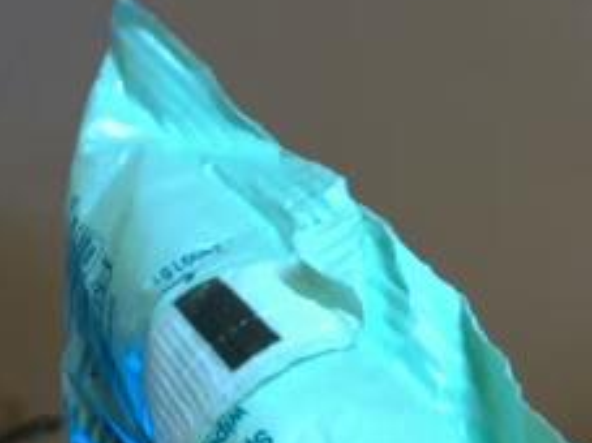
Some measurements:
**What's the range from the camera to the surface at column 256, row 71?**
It's 0.239 m away.

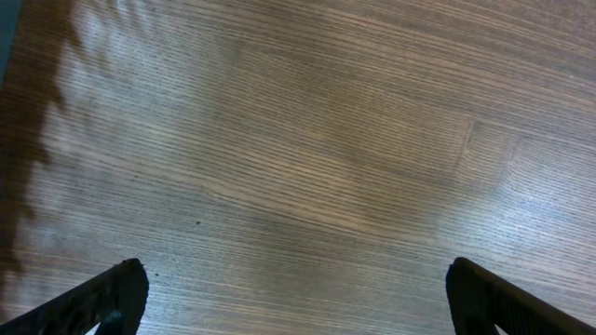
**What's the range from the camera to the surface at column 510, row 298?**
It's 0.068 m away.

